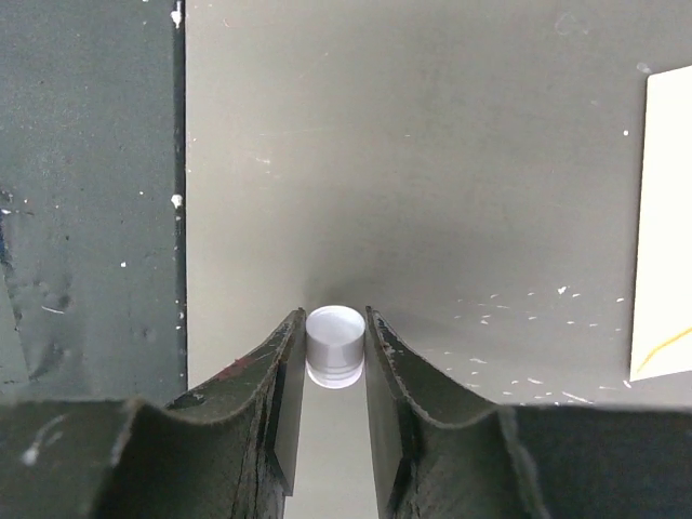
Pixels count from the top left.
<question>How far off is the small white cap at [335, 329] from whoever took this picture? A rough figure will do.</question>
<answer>Around 6 in.</answer>
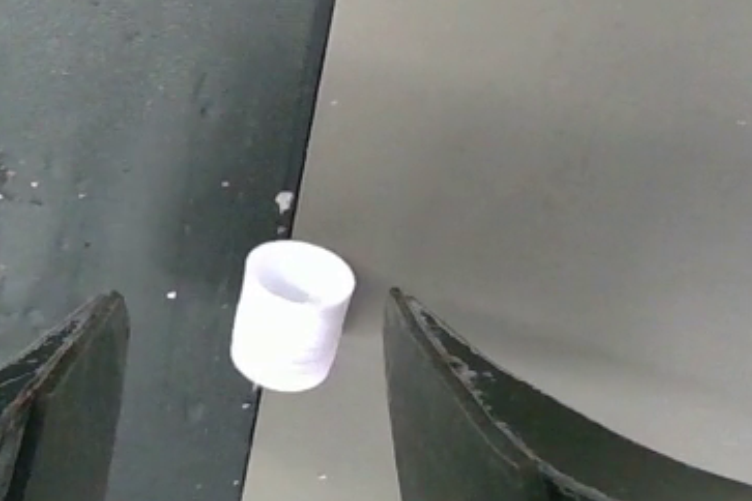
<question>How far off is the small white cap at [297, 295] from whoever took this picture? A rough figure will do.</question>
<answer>Around 6 in.</answer>
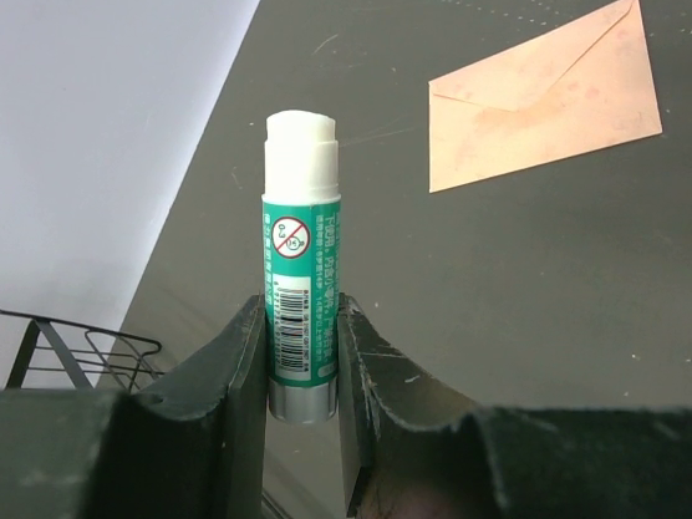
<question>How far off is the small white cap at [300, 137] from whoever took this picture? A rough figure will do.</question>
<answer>Around 4 in.</answer>
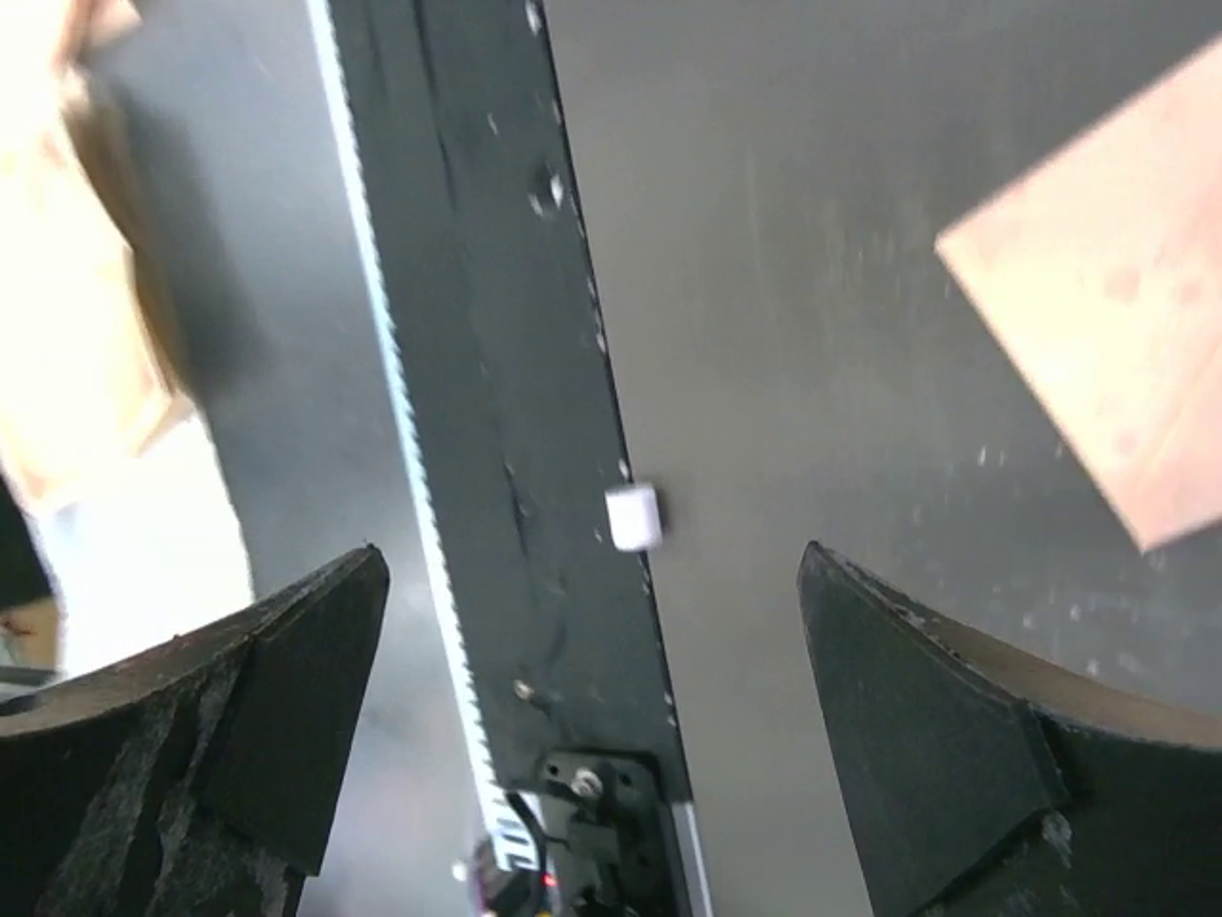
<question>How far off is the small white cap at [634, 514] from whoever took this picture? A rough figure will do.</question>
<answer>Around 12 in.</answer>
